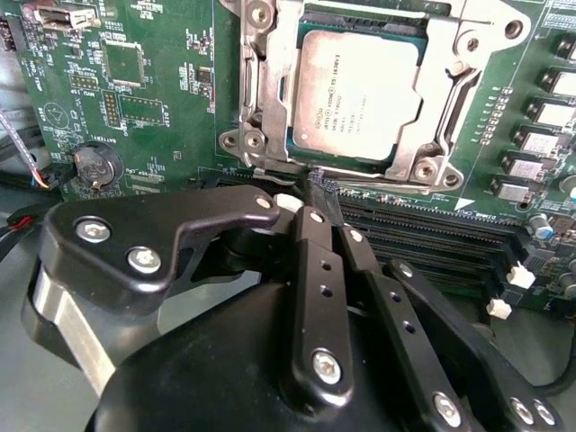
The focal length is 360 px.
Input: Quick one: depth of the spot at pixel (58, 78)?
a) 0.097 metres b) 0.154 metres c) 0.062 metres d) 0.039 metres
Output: b
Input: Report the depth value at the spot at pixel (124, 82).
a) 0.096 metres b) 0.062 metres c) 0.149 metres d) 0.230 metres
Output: c
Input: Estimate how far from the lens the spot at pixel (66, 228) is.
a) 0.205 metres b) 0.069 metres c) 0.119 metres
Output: b
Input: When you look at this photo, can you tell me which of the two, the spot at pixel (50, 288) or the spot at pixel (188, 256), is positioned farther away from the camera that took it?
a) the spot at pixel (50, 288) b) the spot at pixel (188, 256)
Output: b
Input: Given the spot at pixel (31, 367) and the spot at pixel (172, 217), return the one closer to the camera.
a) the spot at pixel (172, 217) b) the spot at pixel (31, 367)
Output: a
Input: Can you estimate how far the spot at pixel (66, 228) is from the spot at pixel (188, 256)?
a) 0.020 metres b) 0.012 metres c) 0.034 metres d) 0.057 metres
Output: c
